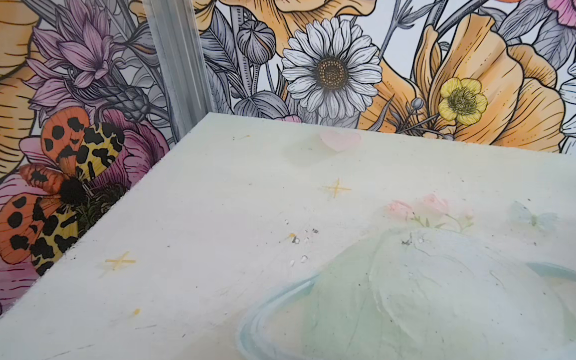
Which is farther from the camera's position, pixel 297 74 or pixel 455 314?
pixel 297 74

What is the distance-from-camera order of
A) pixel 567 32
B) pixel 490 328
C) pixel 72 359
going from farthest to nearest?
pixel 567 32 > pixel 72 359 > pixel 490 328

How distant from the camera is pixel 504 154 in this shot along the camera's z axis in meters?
0.370

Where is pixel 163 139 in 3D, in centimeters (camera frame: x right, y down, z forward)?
(-15.4, -4.7, 47.5)

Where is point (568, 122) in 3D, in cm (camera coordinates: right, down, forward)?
(34.1, -6.7, 36.2)

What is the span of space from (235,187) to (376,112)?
0.690 feet

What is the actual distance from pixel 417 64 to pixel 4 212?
0.412 metres

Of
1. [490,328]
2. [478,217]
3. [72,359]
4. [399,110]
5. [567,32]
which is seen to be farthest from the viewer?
[399,110]

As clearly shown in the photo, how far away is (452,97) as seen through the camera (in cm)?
39.6

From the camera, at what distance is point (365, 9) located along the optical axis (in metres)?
0.382

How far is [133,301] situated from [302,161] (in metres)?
0.207

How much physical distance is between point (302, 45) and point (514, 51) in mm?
247

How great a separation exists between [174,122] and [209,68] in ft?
0.266

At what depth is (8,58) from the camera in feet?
0.983

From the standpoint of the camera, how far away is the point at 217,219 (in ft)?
1.065

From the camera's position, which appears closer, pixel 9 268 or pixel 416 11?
pixel 9 268

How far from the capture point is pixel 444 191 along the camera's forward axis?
0.328 meters

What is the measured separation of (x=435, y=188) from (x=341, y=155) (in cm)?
11.3

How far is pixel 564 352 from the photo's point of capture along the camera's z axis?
190mm

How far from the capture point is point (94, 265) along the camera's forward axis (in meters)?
0.293

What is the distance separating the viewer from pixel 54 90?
13.23 inches

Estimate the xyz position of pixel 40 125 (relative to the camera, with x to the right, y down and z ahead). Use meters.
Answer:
(-0.201, -0.041, 0.327)

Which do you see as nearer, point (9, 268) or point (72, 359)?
point (72, 359)
